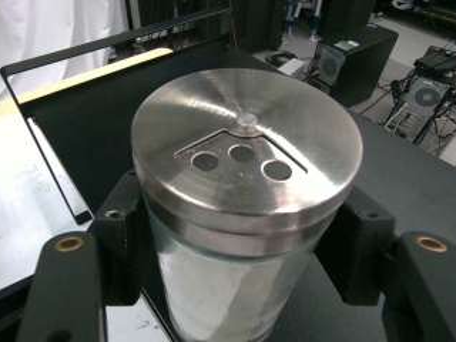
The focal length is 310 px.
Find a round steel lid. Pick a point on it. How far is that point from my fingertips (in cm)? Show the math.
Where the fingertips would meet: at (225, 188), depth ≈ 11.2 cm
Round steel lid: at (248, 144), depth ≈ 5.3 cm
Ahead = object depth − fingertip depth = 5.3 − 11.2 = -5.9 cm
Right of the fingertips ≈ -0.1 cm
Down from the fingertips ≈ -1.1 cm
Total distance = √(ahead² + right² + down²) = √((-5.9)² + (-0.1)² + (-1.1)²) = 6.0 cm
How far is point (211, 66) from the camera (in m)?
0.291
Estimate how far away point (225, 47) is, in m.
0.320
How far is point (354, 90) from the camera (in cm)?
156.9
